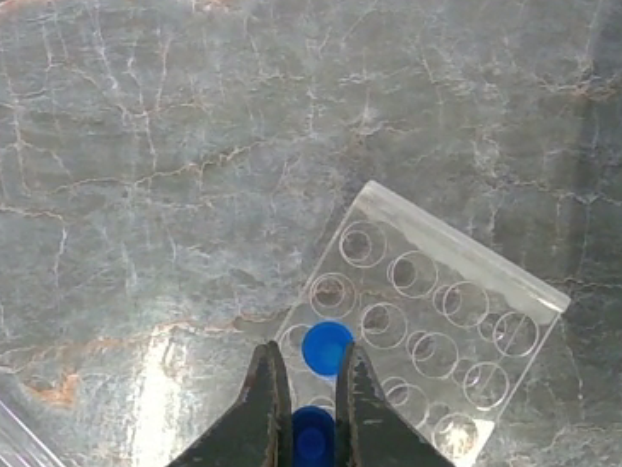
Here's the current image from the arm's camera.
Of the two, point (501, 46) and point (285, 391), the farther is point (501, 46).
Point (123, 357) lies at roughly 239 mm from the camera.
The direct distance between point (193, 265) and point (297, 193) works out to 45 mm.
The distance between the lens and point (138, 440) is 238 mm.
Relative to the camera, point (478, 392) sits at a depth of 241 mm.
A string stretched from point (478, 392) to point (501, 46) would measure 128 mm.
